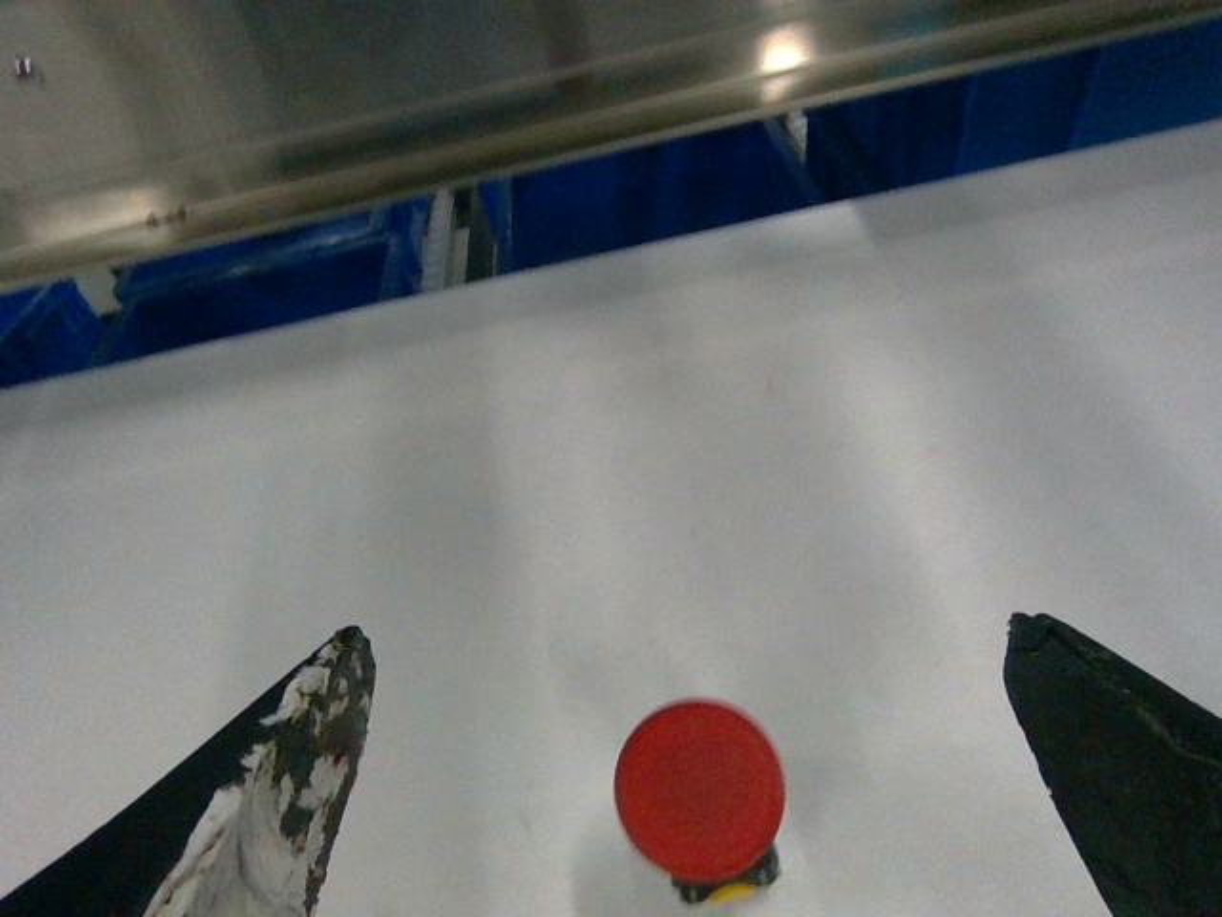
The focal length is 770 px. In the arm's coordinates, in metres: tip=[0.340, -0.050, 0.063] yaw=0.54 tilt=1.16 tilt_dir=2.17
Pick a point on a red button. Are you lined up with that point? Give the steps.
Red button: at (699, 788)
Spot straight below the gripper: (731, 800)
Gap right in the image ≈ -0.006 m
Gap up in the image ≈ 0.004 m
Image right, in the arm's axes = (cos(yaw), sin(yaw)) = (cos(0.54), sin(0.54)) = (0.858, 0.514)
Image up, in the arm's axes = (-sin(yaw), cos(yaw)) = (-0.514, 0.858)
Move = gap right × image right + gap up × image up = -0.006 × (0.858, 0.514) + 0.004 × (-0.514, 0.858) = (-0.007, 0.000) m
New position = tip + move = (0.340, -0.050) + (-0.007, 0.000) = (0.333, -0.050) m
Length of the move = √((-0.007)² + 0.000²) = 0.007 m
Lined up (within 0.02 m)? 0.007 < 0.02, so yes
